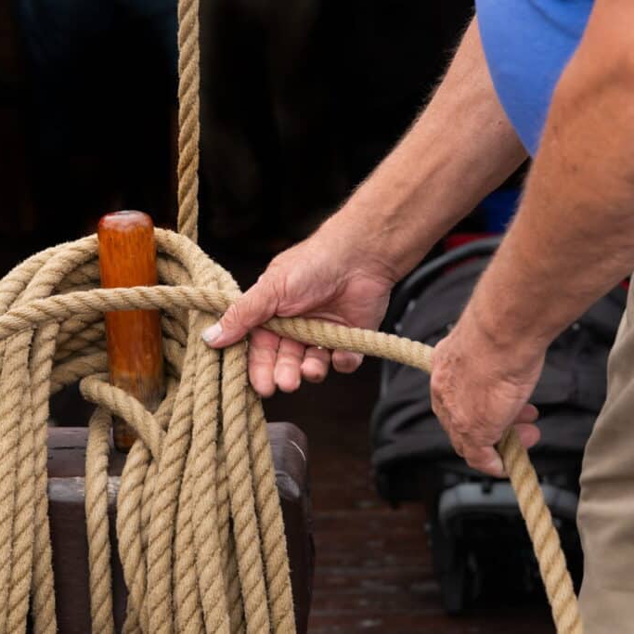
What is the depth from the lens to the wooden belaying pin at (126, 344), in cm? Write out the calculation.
Edge pixels: (115, 211), (130, 446)
Real size across the view ≈ 16.0 cm
Size in the image = √((130 - 115)² + (446 - 211)²) = 235 px
Focal length ≈ 3440 px
Distance from the camera = focal length × real size / size in the image = 3440 × 16.0 / 235 = 234.2 cm
